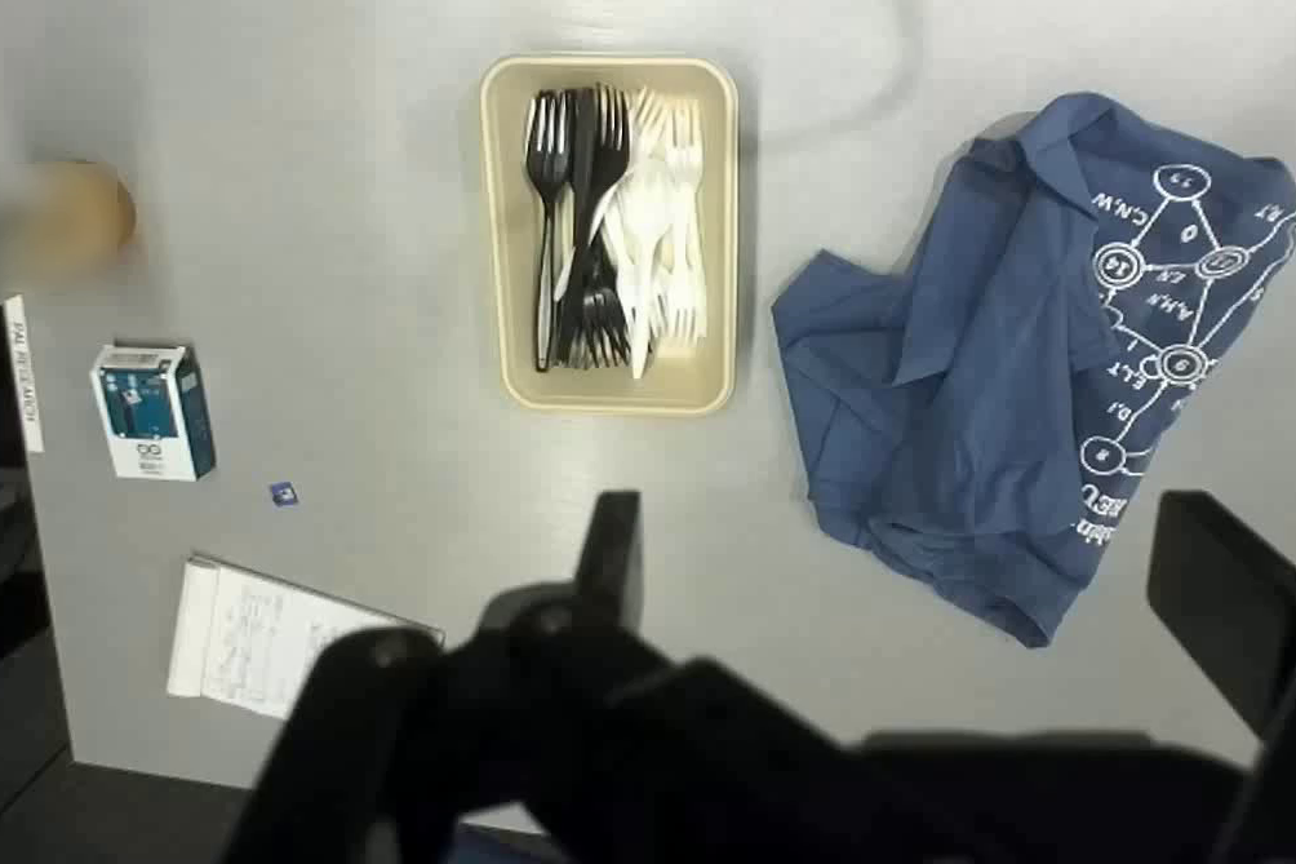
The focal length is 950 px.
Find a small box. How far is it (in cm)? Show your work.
Pixel: (146, 411)
Endpoints: (139, 343), (167, 481)
Apparent size = sqrt((167 - 139)**2 + (481 - 343)**2) = 141 px
True size ~ 10.4 cm
Distance from the camera = focal length * true size / apparent size = 950 * 10.4 / 141 = 70.1 cm
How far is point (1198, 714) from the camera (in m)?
0.728
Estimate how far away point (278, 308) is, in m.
0.670
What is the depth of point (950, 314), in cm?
60.2
